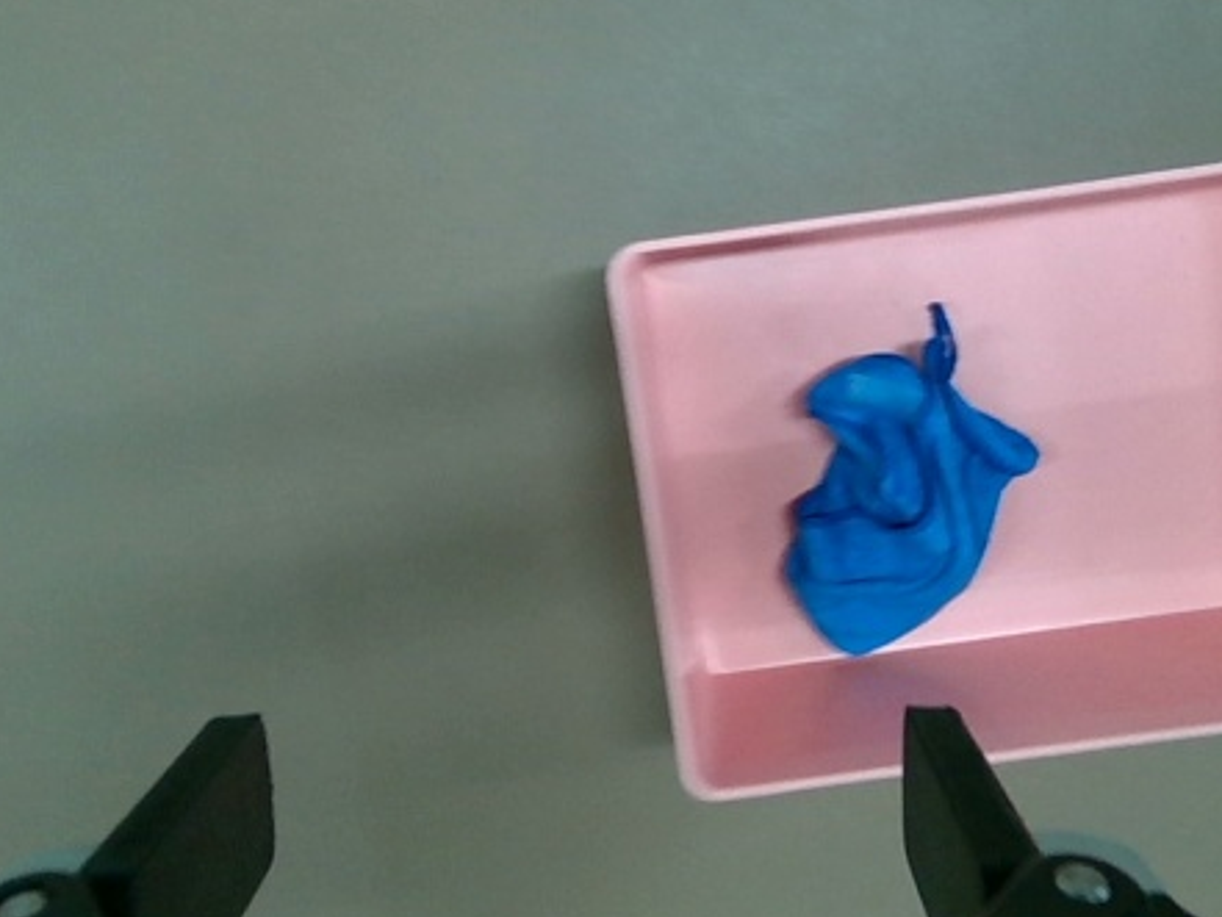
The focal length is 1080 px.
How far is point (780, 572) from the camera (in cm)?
54.8
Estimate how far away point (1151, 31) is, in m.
0.507
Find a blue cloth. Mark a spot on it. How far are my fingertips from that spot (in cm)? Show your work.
Where the fingertips would meet: at (587, 729), depth ≈ 16.4 cm
Blue cloth: at (901, 513), depth ≈ 50.1 cm
Ahead = object depth − fingertip depth = 50.1 − 16.4 = 33.7 cm
Right of the fingertips ≈ 12.5 cm
Down from the fingertips ≈ 2.2 cm
Distance = √(ahead² + right² + down²) = √(33.7² + 12.5² + 2.2²) = 36.0 cm
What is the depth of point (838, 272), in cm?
52.6
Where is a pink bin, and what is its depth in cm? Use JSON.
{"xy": [1195, 333], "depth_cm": 52.8}
